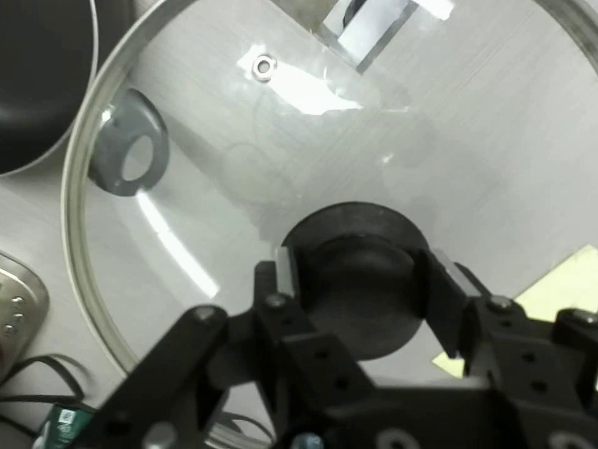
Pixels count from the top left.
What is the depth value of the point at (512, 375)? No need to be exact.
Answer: About 0.09 m.
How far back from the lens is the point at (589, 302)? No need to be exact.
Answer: About 0.52 m.
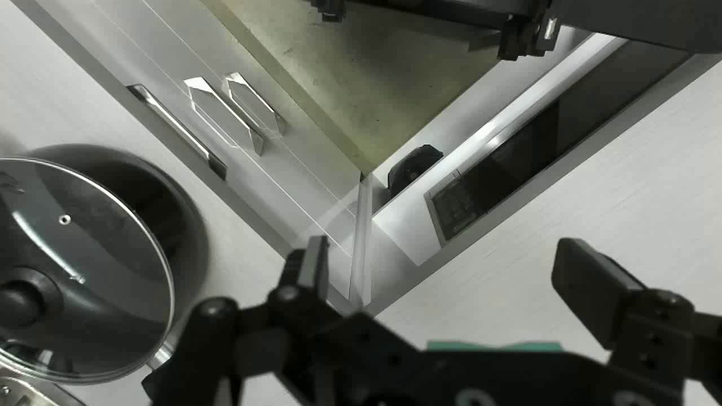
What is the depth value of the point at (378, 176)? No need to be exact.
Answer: About 1.28 m.
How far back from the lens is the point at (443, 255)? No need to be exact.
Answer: About 0.51 m.
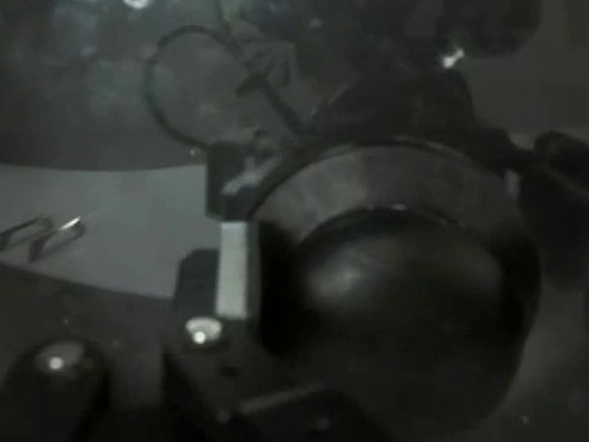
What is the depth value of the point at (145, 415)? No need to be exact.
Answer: About 0.11 m.
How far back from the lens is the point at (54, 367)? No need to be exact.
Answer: About 0.11 m.
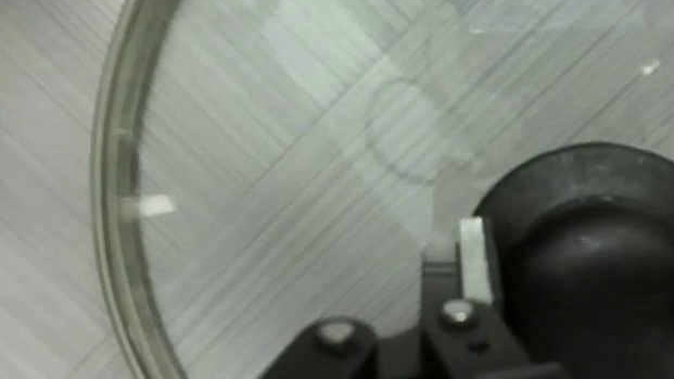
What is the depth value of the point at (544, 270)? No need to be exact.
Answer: About 0.15 m.
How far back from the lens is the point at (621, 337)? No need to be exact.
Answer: About 0.15 m.
